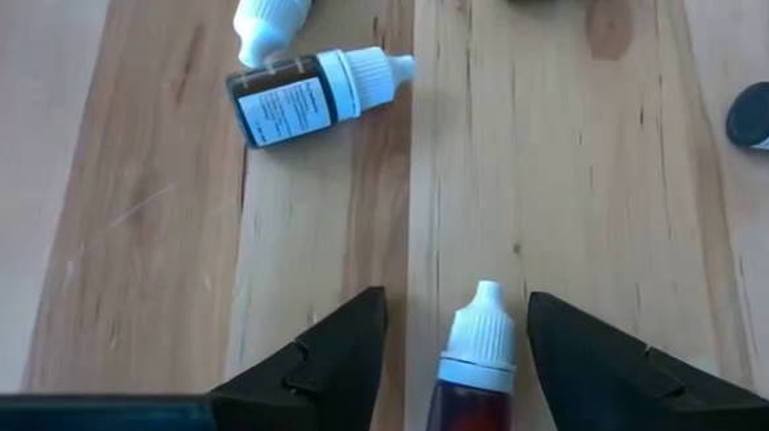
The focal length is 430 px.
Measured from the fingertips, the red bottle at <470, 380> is 17 millimeters away.
